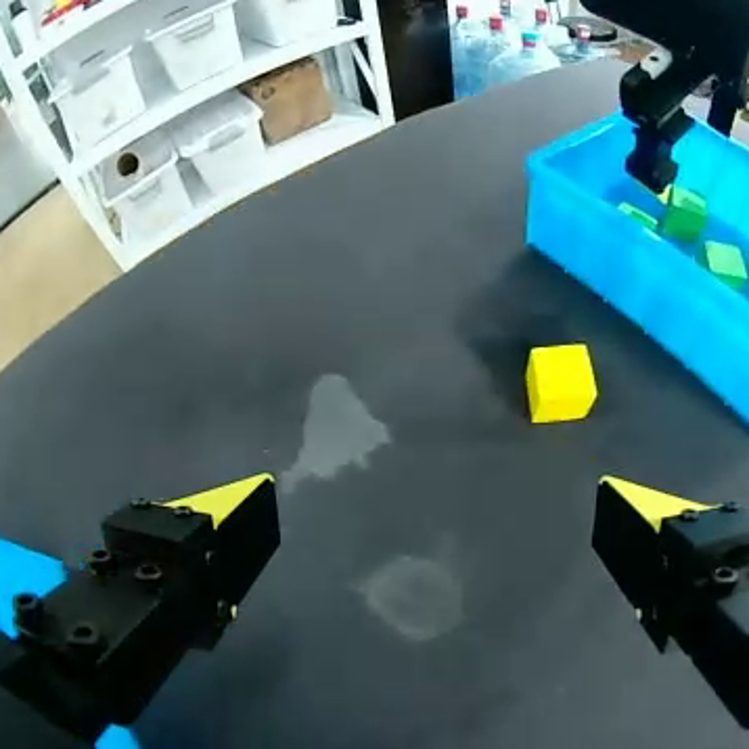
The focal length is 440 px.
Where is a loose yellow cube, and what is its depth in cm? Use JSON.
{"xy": [561, 383], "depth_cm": 21.2}
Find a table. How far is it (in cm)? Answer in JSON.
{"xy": [166, 316], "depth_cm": 29.9}
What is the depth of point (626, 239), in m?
0.23
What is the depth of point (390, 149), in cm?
40.2
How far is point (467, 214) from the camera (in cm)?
33.8
